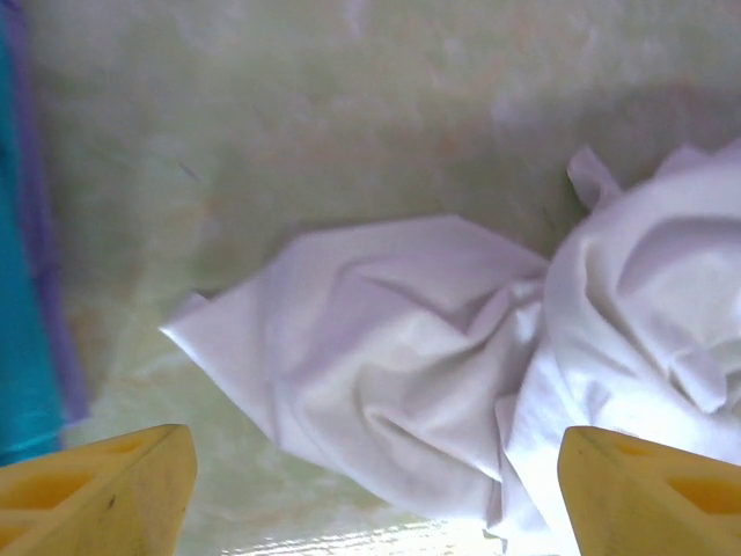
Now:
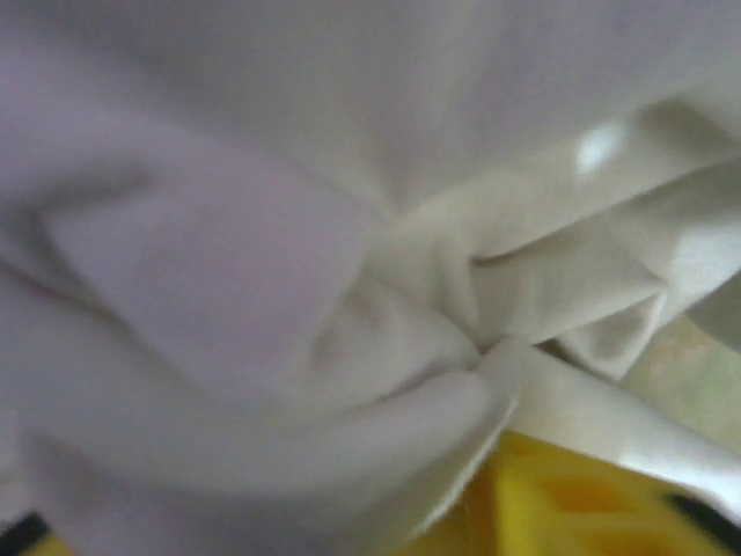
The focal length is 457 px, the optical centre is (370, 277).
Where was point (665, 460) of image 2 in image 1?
out of view
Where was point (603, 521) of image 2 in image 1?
on the gripper
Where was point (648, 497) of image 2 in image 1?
on the gripper
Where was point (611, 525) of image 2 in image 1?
on the gripper
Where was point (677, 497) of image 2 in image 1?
on the gripper
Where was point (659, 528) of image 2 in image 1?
on the gripper
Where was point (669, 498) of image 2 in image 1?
on the gripper
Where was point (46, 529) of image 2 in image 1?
on the gripper
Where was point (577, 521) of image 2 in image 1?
on the gripper
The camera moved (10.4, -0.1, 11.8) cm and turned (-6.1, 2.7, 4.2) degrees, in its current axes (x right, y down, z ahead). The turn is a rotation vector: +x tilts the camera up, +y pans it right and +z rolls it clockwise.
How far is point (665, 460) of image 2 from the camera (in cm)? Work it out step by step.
Match in image 1: out of view, so can't triangulate
Depth: about 11.6 cm
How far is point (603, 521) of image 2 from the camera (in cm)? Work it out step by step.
Match in image 1: it moves with the camera, so can't triangulate
Depth: about 5.9 cm
